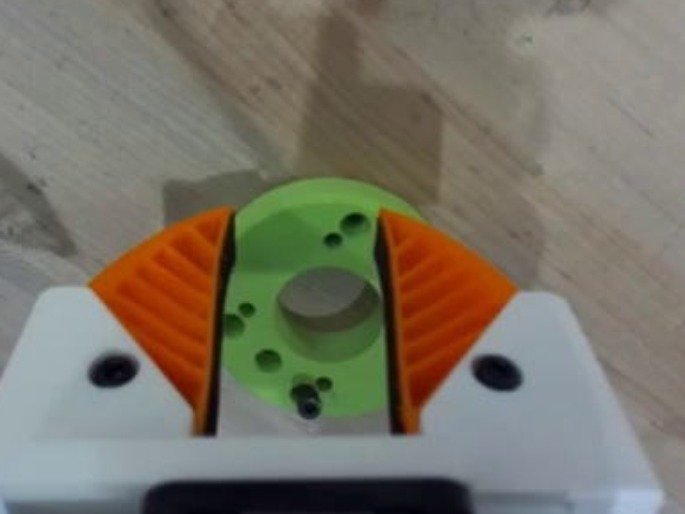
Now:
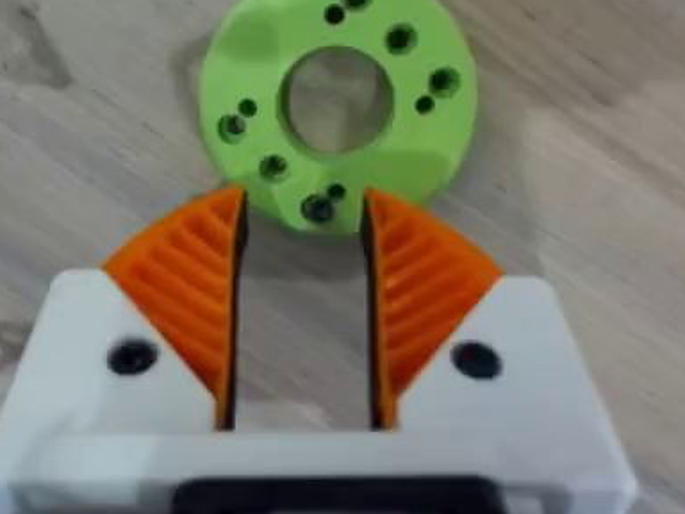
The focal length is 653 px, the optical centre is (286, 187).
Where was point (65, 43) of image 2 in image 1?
[70, 218]
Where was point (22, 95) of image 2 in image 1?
[26, 259]
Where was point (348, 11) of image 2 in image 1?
[346, 236]
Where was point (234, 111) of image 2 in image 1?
[234, 311]
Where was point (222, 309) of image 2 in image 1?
on the gripper
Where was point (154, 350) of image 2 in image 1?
on the gripper
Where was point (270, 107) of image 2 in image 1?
[268, 311]
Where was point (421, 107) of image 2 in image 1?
hidden
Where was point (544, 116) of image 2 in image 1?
hidden
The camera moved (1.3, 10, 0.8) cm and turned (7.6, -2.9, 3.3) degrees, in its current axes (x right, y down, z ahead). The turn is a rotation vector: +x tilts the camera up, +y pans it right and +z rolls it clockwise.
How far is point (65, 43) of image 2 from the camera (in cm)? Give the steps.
In image 1: (70, 218)
Lens distortion: small
With the camera's turn undone = (70, 218) rotated by (-7.6, 2.9, -3.3) degrees = (108, 316)
Disparity in y = 316 − 43 = 273 px
Pixels from centre = 316 − 187 = 129 px
Depth = (focal length × move down − pixels from centre × move ahead) ÷ disparity = (653 × 10 − 129 × 0.8) ÷ 273 = (6530 − 103.2) ÷ 273 = 6426.8 ÷ 273 = 23.5 cm
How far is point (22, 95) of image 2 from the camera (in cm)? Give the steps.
In image 1: (26, 259)
Lens distortion: small
With the camera's turn undone = (26, 259) rotated by (-7.6, 2.9, -3.3) degrees = (65, 360)
Disparity in y = 360 − 95 = 265 px
Pixels from centre = 360 − 187 = 173 px
Depth = (focal length × move down − pixels from centre × move ahead) ÷ disparity = (653 × 10 − 173 × 0.8) ÷ 265 = (6530 − 138.4) ÷ 265 = 6391.6 ÷ 265 = 24.1 cm
